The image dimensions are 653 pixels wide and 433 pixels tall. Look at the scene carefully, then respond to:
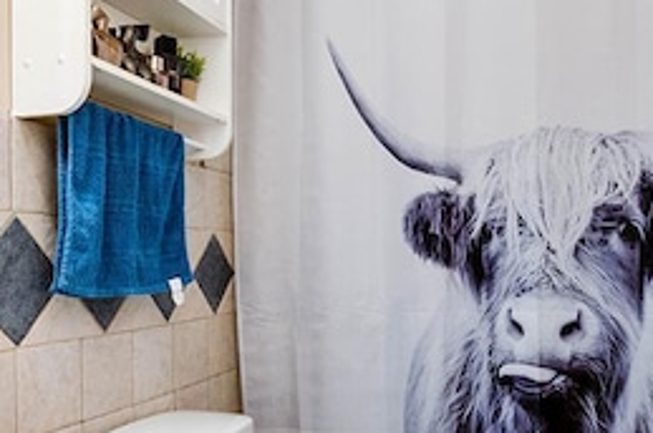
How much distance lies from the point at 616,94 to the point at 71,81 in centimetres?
111

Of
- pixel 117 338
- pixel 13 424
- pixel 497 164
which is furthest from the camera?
pixel 497 164

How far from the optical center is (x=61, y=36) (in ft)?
3.46

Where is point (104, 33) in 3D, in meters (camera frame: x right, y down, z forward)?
(-0.38, -0.31, 1.16)

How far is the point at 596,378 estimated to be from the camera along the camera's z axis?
144cm

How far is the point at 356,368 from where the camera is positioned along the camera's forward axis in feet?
5.30

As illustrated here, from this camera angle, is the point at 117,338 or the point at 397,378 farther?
the point at 397,378

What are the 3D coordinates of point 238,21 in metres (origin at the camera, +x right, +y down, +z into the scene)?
(-0.23, -0.51, 1.78)

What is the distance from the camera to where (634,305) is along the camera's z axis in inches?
56.0

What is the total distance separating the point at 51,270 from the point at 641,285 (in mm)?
1192

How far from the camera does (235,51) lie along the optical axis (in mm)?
1781

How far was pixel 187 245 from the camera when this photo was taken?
153 cm

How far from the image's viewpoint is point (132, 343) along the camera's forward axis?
4.32 ft

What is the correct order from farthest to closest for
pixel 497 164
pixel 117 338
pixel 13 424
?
1. pixel 497 164
2. pixel 117 338
3. pixel 13 424

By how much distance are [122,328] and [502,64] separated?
3.35ft

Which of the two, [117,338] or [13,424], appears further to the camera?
[117,338]

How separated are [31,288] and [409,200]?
2.86 feet

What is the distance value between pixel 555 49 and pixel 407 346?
2.50 ft

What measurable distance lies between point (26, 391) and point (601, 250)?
1.18 m

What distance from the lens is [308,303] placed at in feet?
5.44

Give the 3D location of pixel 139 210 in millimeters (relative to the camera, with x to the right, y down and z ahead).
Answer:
(-352, -7, 1241)

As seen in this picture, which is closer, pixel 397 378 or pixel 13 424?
pixel 13 424

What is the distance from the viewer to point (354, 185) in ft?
5.38
